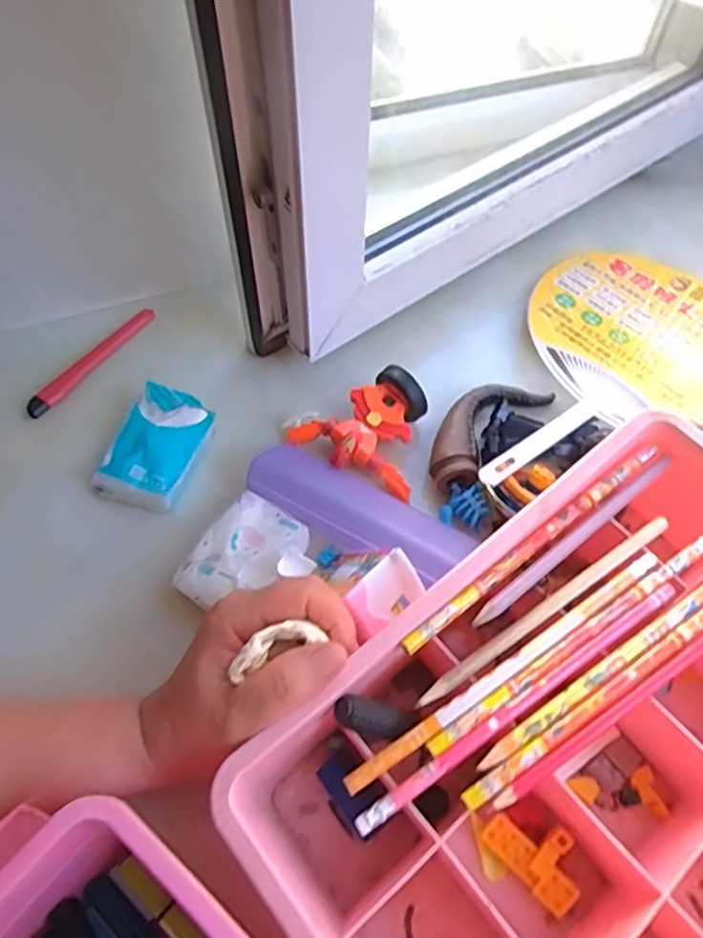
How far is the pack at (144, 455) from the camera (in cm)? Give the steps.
Edges: (182, 391), (126, 503)
Physical span across the view ≈ 8.3 cm
Span in the image = √((182 − 126)² + (503 − 391)²) = 125 px
Focal length ≈ 630 px
Depth = focal length × physical span ÷ span in the image = 630 × 8.3 ÷ 125 = 41.8 cm
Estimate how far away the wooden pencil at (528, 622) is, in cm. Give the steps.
Edges: (418, 705), (666, 520)
Physical span across the view ≈ 15.2 cm
Span in the image = √((666 − 418)² + (705 − 520)²) = 309 px
Depth = focal length × physical span ÷ span in the image = 630 × 15.2 ÷ 309 = 31.0 cm
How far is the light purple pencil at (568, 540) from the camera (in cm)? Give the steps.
Edges: (473, 626), (666, 458)
Physical span across the view ≈ 13.2 cm
Span in the image = √((666 − 473)² + (626 − 458)²) = 256 px
Depth = focal length × physical span ÷ span in the image = 630 × 13.2 ÷ 256 = 32.5 cm
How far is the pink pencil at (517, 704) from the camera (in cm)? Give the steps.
Edges: (358, 831), (670, 588)
Physical span across the view ≈ 18.1 cm
Span in the image = √((670 − 358)² + (831 − 588)²) = 395 px
Depth = focal length × physical span ÷ span in the image = 630 × 18.1 ÷ 395 = 28.9 cm
